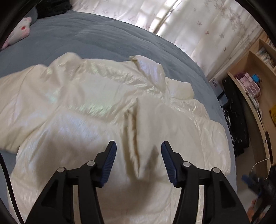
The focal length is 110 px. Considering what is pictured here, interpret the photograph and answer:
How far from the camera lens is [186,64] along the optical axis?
1.886 feet

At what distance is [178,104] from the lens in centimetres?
22.7

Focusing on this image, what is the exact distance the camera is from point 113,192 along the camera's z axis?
99mm

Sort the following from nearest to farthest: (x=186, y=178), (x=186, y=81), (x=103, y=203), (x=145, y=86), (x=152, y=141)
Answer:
(x=186, y=178), (x=103, y=203), (x=152, y=141), (x=145, y=86), (x=186, y=81)

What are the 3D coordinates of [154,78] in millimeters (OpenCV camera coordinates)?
(36, -85, 226)

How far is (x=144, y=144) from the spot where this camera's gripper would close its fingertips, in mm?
8

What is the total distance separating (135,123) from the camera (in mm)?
140

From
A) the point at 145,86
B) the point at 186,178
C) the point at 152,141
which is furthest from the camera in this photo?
the point at 145,86

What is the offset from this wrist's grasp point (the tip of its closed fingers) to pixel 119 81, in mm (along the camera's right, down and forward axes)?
(-32, -97, 48)

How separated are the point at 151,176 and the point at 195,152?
0.101 m

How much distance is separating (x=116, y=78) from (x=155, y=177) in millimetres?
169

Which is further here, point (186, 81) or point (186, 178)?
point (186, 81)

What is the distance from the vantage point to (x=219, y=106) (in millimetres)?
547

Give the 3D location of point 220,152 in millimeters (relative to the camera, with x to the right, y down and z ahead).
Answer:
(212, 94, 203)

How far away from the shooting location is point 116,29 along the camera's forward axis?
412mm

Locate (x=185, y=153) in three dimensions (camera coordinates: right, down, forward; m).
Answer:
(0.077, 0.061, 0.156)

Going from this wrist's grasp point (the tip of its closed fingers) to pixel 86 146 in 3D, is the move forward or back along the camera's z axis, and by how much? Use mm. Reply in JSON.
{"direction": "back", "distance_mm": 26}

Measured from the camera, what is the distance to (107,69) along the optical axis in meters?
0.179

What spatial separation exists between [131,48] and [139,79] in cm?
24.6

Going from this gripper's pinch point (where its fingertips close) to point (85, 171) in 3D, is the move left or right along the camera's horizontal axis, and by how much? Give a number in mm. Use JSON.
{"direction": "left", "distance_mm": 37}

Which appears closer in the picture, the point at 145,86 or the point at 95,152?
the point at 95,152

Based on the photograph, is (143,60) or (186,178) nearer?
(186,178)

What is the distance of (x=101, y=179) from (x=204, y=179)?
2.90 inches

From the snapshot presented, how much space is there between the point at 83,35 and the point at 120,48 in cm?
16.8

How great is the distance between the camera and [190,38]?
0.717 meters

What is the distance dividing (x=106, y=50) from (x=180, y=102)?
0.270 meters

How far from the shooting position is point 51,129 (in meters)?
0.089
